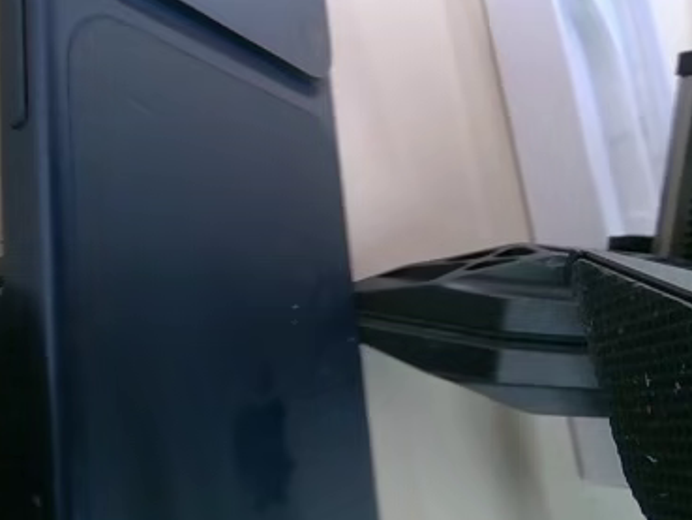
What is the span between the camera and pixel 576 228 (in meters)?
0.230

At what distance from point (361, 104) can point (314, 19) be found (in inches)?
1.32

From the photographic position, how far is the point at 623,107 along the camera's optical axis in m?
0.283

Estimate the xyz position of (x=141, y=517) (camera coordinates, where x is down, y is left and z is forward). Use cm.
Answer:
(2.9, 2.3, 8.4)

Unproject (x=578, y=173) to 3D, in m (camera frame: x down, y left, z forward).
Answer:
(-0.026, -0.069, 0.230)

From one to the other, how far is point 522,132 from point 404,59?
0.057m

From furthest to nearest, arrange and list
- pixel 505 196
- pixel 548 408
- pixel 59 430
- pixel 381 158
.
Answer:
pixel 505 196, pixel 381 158, pixel 548 408, pixel 59 430

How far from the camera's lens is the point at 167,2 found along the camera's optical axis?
10.3 centimetres

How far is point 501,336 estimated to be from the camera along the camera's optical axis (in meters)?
0.132

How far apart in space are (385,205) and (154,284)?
89 mm

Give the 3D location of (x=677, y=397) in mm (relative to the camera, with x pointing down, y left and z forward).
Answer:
(14, -33, 81)

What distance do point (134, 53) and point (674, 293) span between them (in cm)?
7.1

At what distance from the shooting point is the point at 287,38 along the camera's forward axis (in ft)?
0.434

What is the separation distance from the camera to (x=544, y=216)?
230 mm

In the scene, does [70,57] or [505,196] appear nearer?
[70,57]

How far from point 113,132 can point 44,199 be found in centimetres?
1.5

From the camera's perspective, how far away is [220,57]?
114 millimetres

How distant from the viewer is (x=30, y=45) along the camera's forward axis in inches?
3.18

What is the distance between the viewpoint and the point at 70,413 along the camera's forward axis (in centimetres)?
7.6

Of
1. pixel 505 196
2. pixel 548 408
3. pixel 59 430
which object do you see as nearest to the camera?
pixel 59 430

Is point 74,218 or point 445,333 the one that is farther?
point 445,333

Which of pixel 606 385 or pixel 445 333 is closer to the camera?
pixel 606 385

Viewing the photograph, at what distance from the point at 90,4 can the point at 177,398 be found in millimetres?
51
